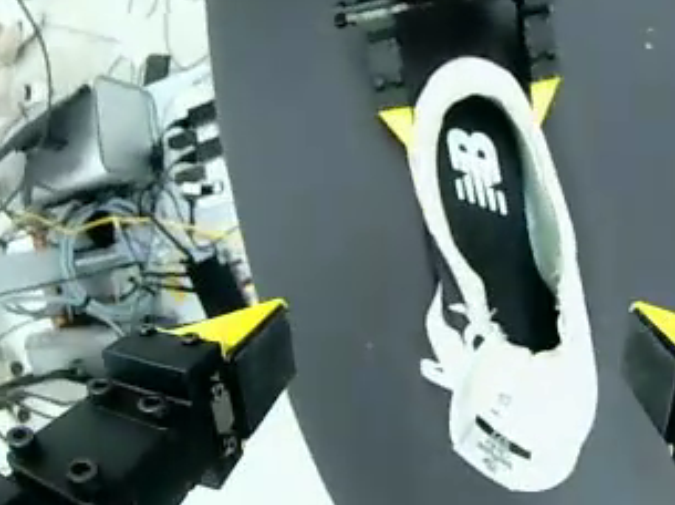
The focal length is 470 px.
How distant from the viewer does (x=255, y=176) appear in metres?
0.364

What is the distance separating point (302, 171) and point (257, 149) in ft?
0.135

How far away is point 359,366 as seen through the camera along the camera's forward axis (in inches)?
14.51

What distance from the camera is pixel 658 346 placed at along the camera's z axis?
8.4 centimetres

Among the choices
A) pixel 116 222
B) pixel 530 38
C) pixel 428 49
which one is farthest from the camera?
pixel 116 222

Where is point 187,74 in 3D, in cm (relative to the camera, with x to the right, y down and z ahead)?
(-39.5, -41.3, 107.5)

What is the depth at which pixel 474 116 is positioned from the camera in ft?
0.897

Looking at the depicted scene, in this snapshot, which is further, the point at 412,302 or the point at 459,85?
the point at 412,302

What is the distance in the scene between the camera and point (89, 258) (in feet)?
3.355

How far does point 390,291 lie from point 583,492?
0.260 m

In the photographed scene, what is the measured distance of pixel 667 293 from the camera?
303 mm

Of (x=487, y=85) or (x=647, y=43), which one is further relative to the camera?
(x=647, y=43)

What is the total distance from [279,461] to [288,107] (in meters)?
1.173

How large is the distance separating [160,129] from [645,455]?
1124 millimetres

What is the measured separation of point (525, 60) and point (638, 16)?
126mm

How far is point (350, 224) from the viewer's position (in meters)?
0.351

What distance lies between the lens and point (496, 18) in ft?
0.864

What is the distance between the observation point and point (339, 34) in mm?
331

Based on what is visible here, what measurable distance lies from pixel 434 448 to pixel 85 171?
2.959 feet

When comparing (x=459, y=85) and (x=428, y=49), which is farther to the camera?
(x=428, y=49)

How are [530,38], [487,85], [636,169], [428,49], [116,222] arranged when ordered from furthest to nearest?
[116,222], [636,169], [428,49], [530,38], [487,85]

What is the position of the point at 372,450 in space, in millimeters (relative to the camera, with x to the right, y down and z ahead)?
(21, 172, 380)

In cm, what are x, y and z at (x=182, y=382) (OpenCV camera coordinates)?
(-2.9, 2.5, 8.2)
